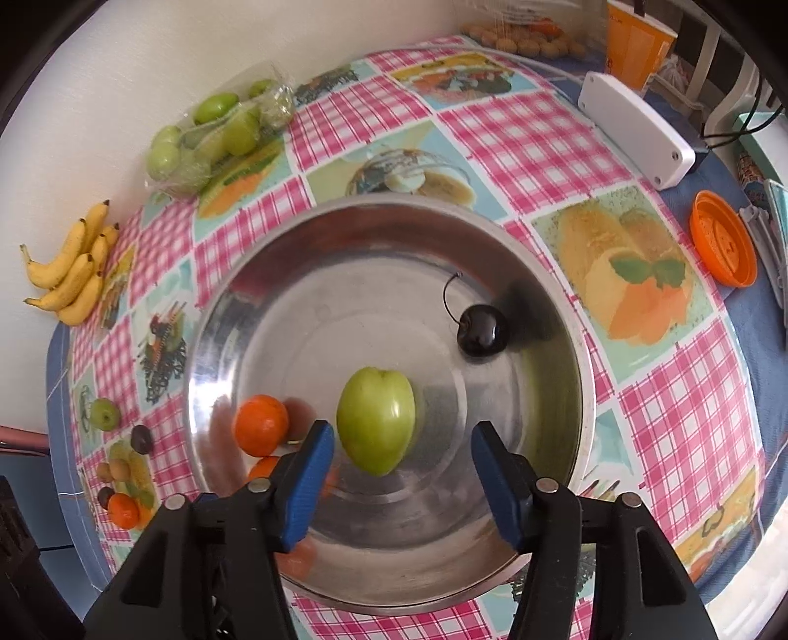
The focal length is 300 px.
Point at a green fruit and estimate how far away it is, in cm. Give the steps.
Position in the image: (377, 426)
Edge pixels: (336, 416), (415, 427)
Span in the image = √((415 − 336)² + (427 − 416)²) = 80 px
Physical span ≈ 3.8 cm
Depth = focal length × physical span ÷ span in the image = 300 × 3.8 ÷ 80 = 14.2 cm
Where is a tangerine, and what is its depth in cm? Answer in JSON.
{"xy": [261, 424], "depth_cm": 14.9}
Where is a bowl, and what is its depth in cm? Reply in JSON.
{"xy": [237, 305], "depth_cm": 17.8}
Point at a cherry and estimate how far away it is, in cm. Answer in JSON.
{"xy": [480, 330], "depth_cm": 14.5}
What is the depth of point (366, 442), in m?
0.13
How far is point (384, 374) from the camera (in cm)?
14.4
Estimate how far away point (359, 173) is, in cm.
20.3
